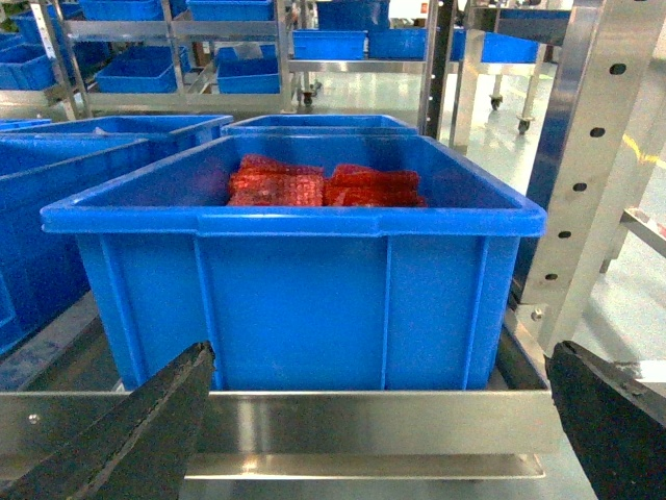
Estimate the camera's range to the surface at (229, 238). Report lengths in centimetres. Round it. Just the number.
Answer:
29
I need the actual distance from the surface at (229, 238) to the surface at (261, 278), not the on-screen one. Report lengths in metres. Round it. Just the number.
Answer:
0.04
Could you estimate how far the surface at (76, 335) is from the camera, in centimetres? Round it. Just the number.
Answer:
40
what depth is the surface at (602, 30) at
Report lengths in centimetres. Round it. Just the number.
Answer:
31
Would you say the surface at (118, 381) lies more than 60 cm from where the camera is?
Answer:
No.
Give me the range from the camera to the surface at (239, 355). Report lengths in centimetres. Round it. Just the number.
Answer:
33
